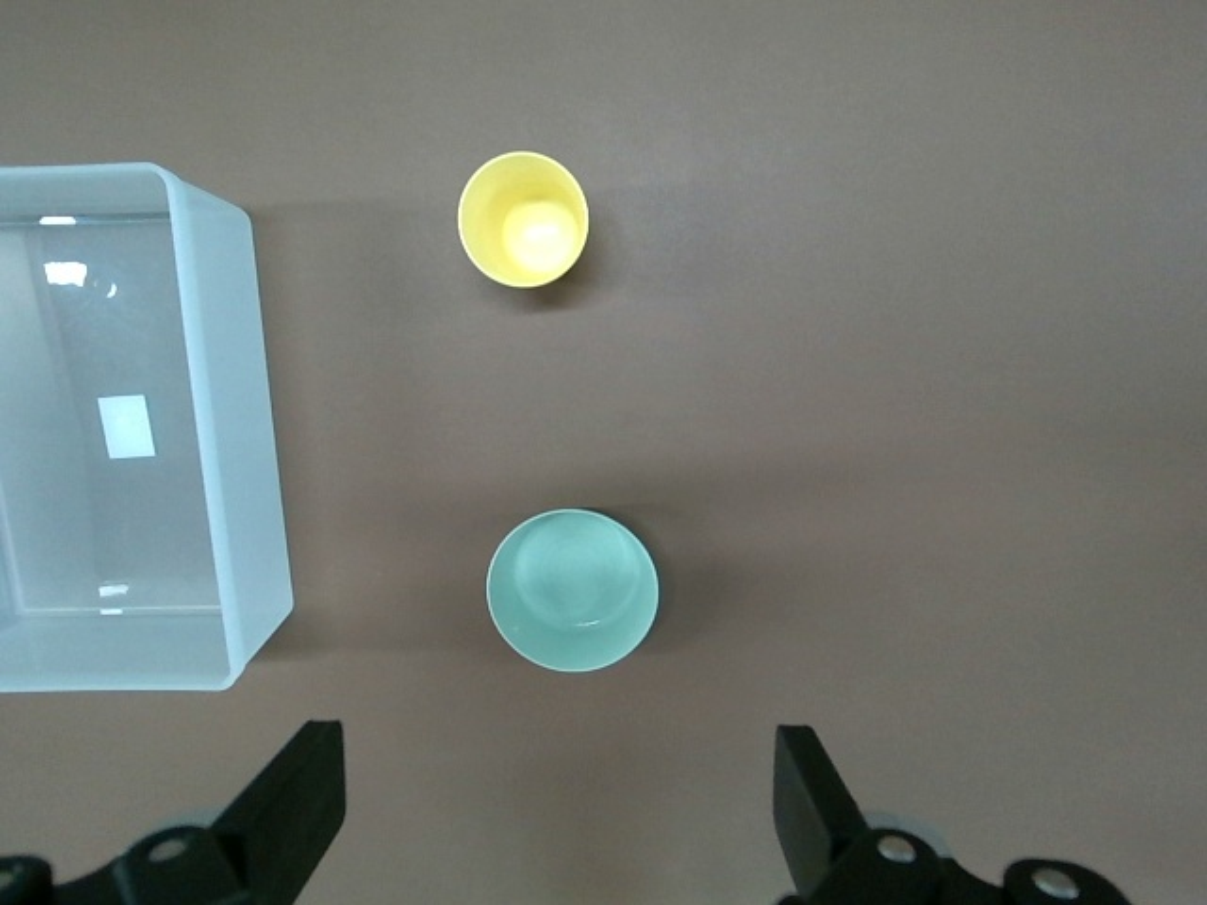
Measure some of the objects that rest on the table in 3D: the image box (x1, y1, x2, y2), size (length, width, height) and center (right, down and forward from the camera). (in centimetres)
1. yellow cup: [458, 151, 588, 288]; [8.1, 7.8, 4.4]; [-5.1, -15.3, 48.6] cm
2. teal bowl: [487, 509, 658, 673]; [11.8, 11.5, 3.2]; [-2.4, 10.2, 54.5] cm

